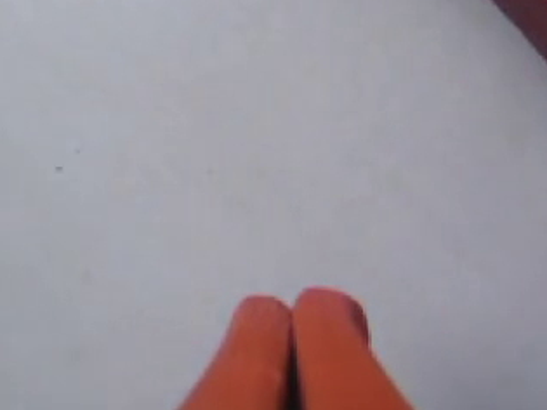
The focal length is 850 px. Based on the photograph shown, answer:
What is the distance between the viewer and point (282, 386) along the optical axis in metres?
0.094

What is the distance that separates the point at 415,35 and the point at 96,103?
0.236 feet

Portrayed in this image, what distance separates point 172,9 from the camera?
0.608 feet

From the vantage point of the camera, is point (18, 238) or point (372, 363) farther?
point (18, 238)

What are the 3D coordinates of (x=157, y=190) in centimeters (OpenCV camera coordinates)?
(-2.6, -0.3, 19.0)

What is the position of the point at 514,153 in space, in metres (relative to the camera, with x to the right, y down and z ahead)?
(0.049, -0.010, 0.174)

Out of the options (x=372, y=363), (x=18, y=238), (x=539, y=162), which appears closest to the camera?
(x=372, y=363)

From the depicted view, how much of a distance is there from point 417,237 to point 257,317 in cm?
7.8

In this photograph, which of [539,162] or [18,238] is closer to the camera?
[539,162]

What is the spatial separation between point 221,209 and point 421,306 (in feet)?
0.155

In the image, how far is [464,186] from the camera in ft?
0.578

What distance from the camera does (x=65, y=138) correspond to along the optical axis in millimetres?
193

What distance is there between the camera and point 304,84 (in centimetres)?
18.1

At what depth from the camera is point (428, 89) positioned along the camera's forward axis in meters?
0.176

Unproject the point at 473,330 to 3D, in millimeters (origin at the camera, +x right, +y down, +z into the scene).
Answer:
(41, 26, 179)

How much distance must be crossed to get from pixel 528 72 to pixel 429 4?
25 mm

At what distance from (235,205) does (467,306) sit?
53mm

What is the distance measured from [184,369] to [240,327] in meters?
0.091

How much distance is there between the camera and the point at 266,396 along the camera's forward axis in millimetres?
90

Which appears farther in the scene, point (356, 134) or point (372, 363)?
point (356, 134)

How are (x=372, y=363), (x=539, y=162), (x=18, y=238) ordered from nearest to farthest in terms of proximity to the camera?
(x=372, y=363) → (x=539, y=162) → (x=18, y=238)

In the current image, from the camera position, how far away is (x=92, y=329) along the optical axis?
19.5cm

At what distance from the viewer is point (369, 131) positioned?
179 mm
